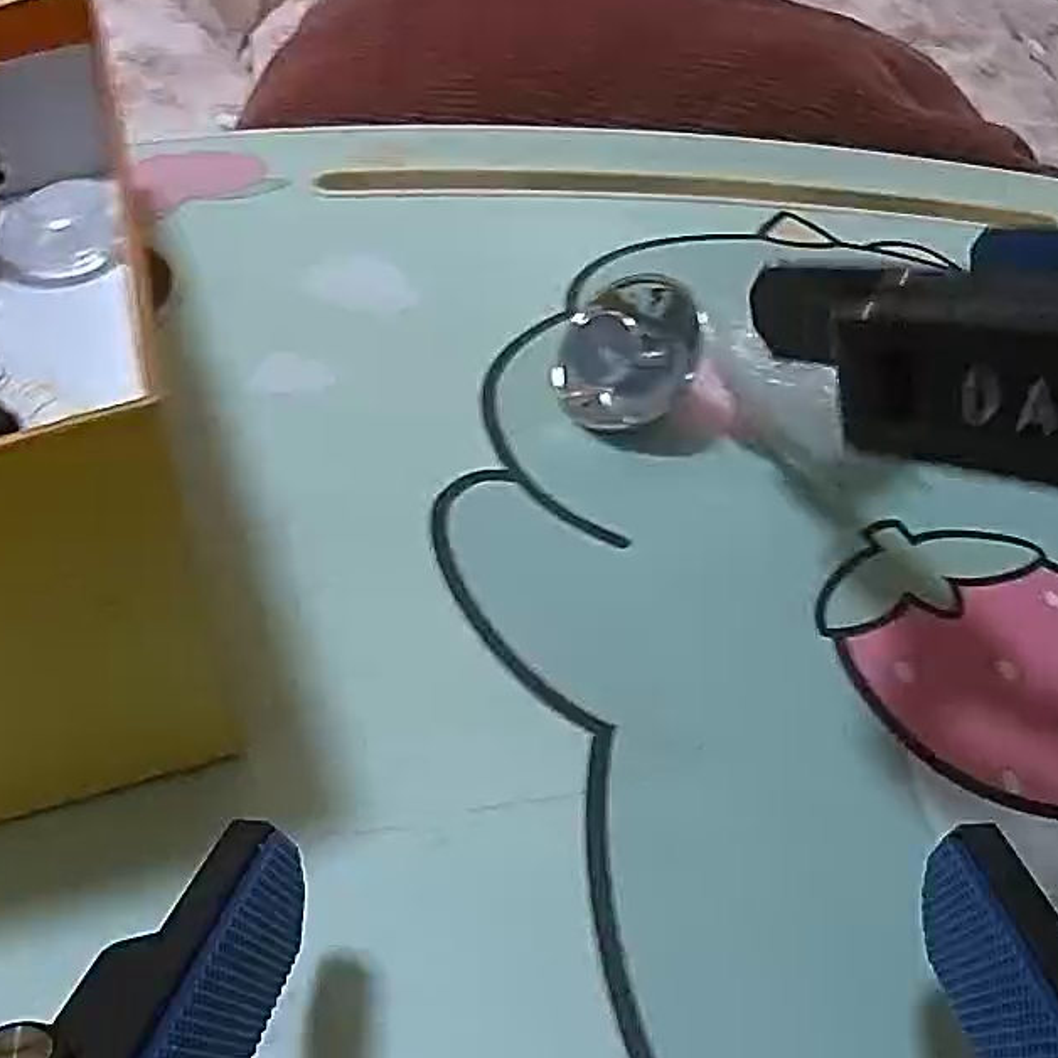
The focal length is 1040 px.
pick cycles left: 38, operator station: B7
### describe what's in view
A clear, shiny round object sits on a mint cartoon-printed surface, with an open yellow box on the left, black and blue gripper parts around the edges and reddish-brown fabric behind.

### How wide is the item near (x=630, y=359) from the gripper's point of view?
~1.2 inches

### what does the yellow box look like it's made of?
It looks like cardboard or stiff paperboard.

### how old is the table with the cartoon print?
Can't tell from the photo.

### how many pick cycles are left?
There are 38 pick cycles left.

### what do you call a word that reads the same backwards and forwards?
It's called a palindrome.

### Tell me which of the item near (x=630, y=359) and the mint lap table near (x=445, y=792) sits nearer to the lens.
the mint lap table

